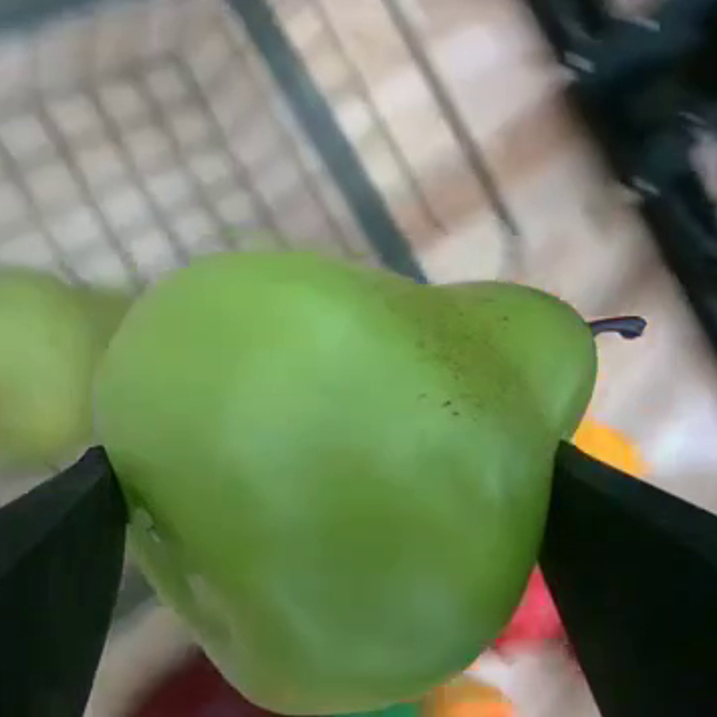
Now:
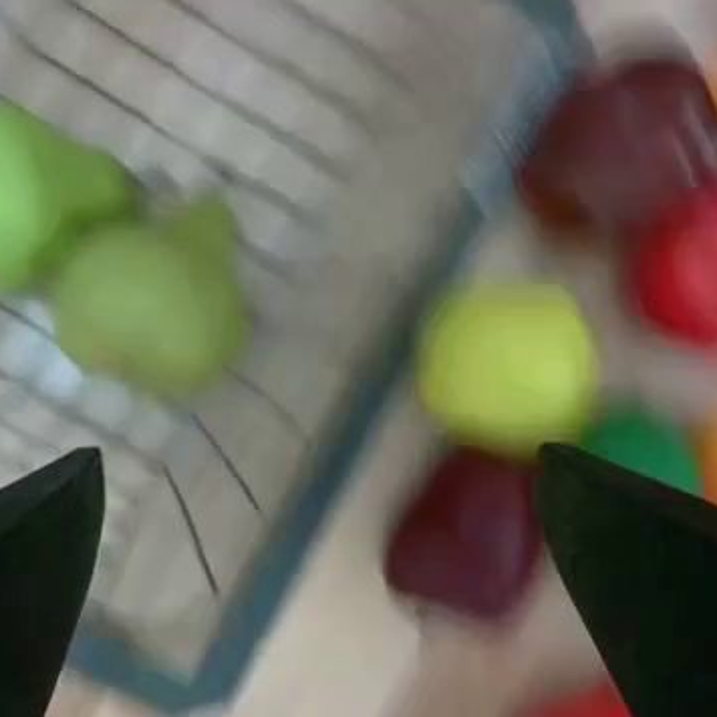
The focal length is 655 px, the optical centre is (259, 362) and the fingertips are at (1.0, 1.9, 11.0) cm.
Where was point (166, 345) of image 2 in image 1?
[38, 400]
